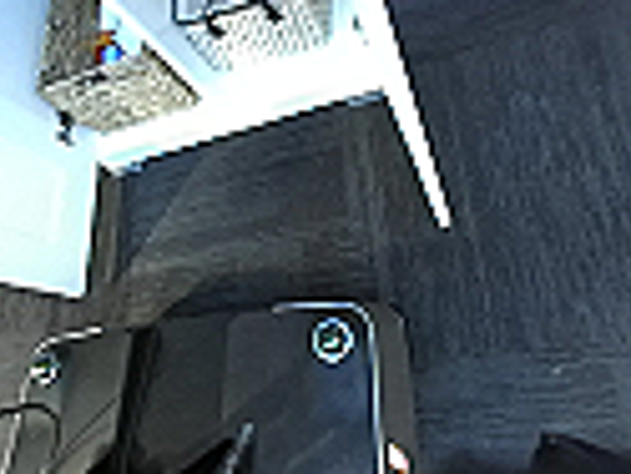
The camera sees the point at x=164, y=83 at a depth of 100.6 cm.
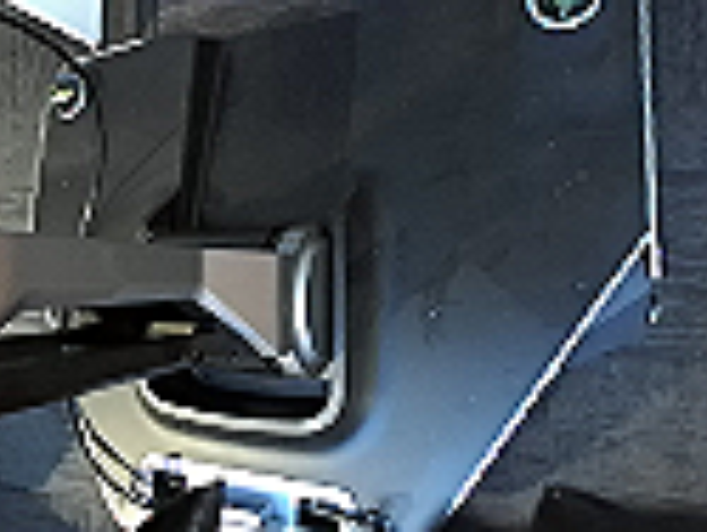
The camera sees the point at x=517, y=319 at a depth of 39.7 cm.
